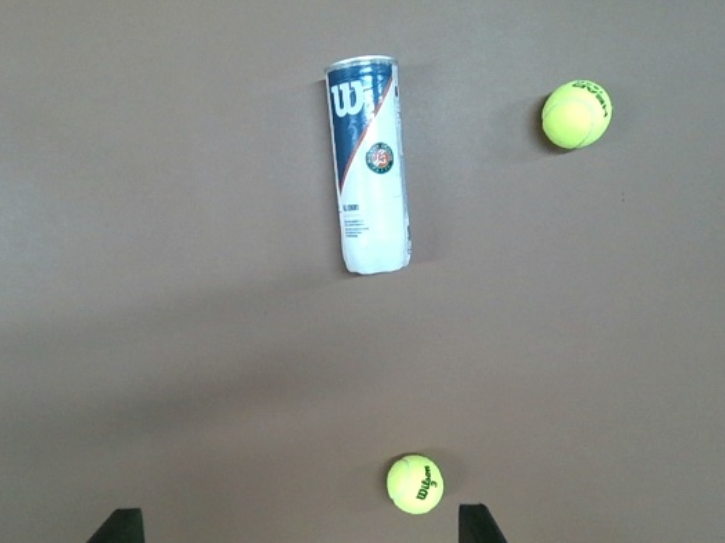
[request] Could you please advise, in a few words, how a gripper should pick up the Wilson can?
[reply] Grip gently across its narrow sides.
[request] Gripper needs to face the can near (369,165). What's the shift across and up/down? A rough figure will do.
[reply] Right 5cm / up 17cm
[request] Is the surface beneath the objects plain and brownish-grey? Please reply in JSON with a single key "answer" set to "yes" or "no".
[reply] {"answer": "yes"}
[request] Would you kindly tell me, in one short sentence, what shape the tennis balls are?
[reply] The tennis balls are round spheres.
